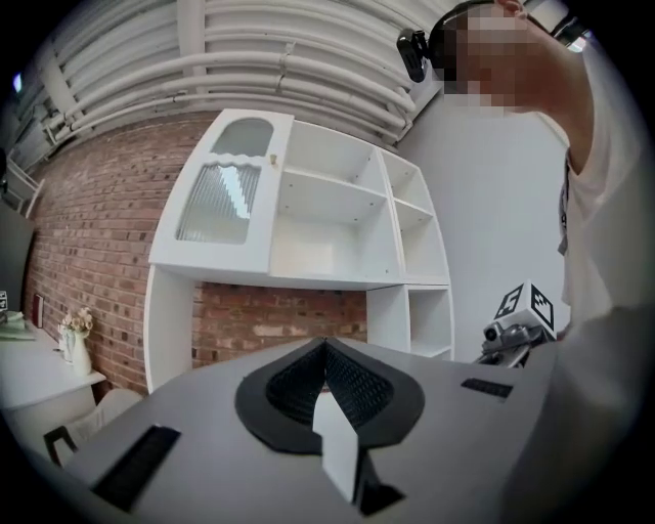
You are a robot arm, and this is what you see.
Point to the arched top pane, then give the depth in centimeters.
<246, 137>, 40.0 centimeters
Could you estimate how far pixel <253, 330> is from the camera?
55.0 centimeters.
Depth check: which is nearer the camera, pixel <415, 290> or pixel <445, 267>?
The closer one is pixel <415, 290>.
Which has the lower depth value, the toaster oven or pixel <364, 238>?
I'd need a view that shows the toaster oven, and this one doesn't.
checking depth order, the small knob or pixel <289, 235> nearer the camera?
That's the small knob.
